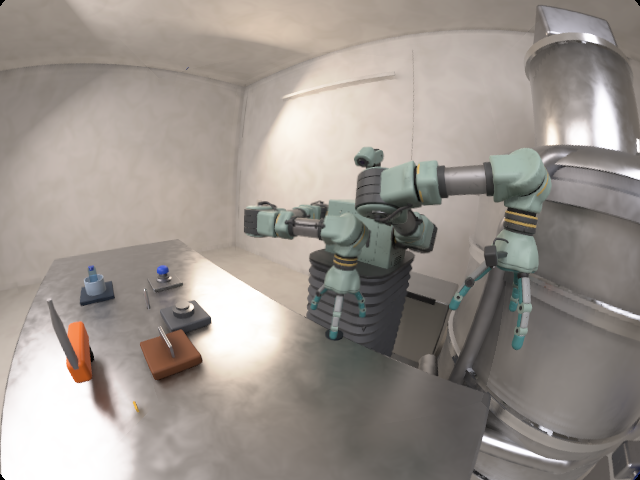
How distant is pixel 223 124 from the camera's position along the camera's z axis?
3.67 meters

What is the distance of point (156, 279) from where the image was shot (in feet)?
2.59

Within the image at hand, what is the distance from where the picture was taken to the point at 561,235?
374 millimetres

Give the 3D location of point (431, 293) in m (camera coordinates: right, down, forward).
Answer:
(0.772, 0.370, 1.502)

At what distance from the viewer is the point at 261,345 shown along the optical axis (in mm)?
566

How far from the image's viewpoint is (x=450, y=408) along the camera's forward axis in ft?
1.18

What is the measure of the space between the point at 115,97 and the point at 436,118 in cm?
418.8

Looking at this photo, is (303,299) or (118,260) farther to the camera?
(303,299)

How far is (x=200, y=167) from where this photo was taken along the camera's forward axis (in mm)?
3564

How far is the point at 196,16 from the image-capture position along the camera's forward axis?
1.48 m

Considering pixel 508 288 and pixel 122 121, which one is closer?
pixel 508 288

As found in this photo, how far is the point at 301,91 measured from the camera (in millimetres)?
2819

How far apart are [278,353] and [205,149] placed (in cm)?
396.9

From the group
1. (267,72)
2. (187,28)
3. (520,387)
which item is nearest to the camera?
(520,387)

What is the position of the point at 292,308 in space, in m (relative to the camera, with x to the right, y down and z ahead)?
(-0.284, 0.707, 2.386)

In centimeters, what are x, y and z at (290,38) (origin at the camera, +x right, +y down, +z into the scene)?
(-36.1, -246.4, 217.6)

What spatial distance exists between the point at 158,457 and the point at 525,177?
706 millimetres

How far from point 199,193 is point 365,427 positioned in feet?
13.49

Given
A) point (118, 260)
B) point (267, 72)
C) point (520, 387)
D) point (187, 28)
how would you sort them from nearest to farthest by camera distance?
point (520, 387), point (118, 260), point (187, 28), point (267, 72)

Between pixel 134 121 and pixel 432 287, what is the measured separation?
166.96 inches

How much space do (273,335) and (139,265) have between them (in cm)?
85.5

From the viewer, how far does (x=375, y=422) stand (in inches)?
13.78

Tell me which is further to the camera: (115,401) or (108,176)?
(108,176)
